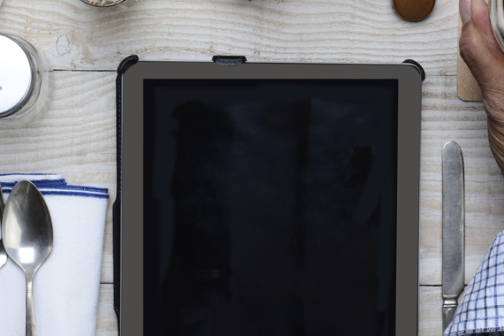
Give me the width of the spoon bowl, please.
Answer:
1.1 inches
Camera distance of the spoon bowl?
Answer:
16.3 inches
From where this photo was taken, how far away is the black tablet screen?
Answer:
16.0 inches
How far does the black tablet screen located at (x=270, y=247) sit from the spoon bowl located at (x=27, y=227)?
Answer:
5.7 inches
